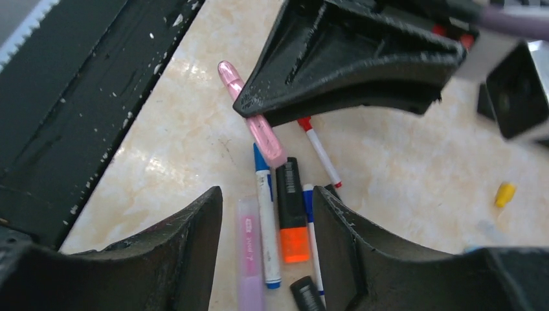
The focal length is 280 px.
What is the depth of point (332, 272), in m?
0.101
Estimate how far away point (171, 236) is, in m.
0.083
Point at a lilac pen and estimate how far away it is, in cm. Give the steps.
Location: (248, 230)
Endpoints: (237, 254), (261, 253)
Span in the image = sqrt((261 - 237)^2 + (254 - 253)^2) = 24 px
Real span: about 2.2 cm
Distance from the camera = focal length * real span / span in the image = 280 * 2.2 / 24 = 25.7 cm
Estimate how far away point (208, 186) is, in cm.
28.0
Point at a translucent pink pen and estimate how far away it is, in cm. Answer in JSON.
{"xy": [269, 146], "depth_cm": 17.2}
